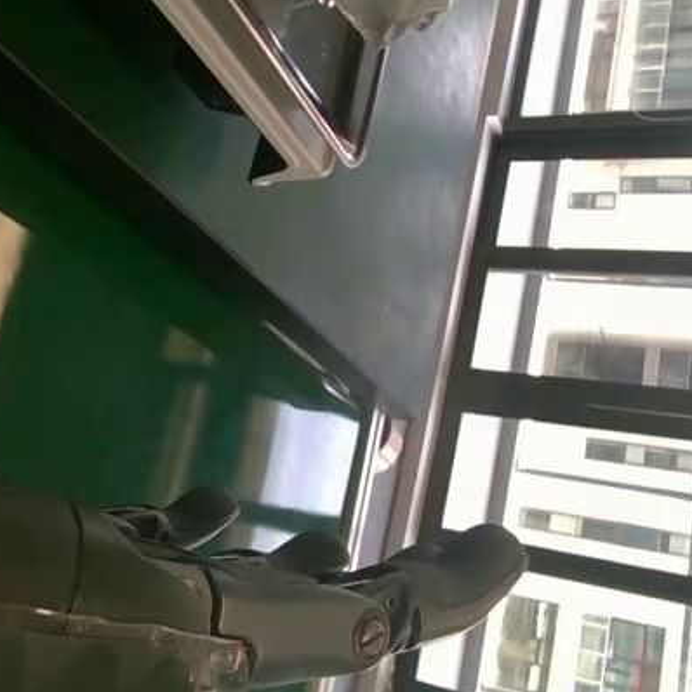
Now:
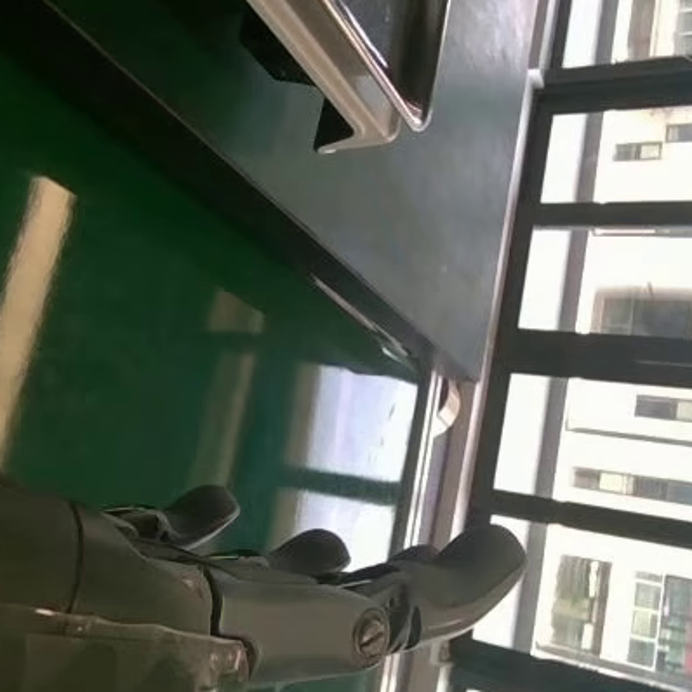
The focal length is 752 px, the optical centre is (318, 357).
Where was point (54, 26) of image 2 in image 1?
out of view
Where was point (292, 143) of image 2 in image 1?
[227, 173]
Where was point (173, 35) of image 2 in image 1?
[106, 61]
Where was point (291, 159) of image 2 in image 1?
[225, 189]
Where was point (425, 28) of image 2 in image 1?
[358, 67]
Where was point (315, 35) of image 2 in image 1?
[246, 69]
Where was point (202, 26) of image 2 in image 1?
[138, 54]
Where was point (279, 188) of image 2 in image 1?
[215, 220]
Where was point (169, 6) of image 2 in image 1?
[104, 31]
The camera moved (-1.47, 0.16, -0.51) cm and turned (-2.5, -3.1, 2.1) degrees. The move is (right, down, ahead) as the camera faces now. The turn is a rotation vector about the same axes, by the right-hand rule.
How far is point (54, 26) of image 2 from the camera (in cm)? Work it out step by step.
Match in image 1: out of view, so can't triangulate
Depth by eye ≈ 27.6 cm
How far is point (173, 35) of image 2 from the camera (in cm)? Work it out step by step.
Match in image 1: (106, 61)
Lens distortion: small
With the camera's turn undone = (106, 61) rotated by (2.5, 3.1, -2.1) degrees = (135, 34)
Parallax in x = 135 - 173 = -38 px
Pixels from centre = 135 - 318 = -183 px
Depth = (focal length · move right - pixels from centre · move ahead) / parallax = (752 · (-1.47) - (-183) · (-0.51)) / (-38) = (-1105.44 - 93.33) / (-38) = -1198.77 / (-38) = 31.5 cm
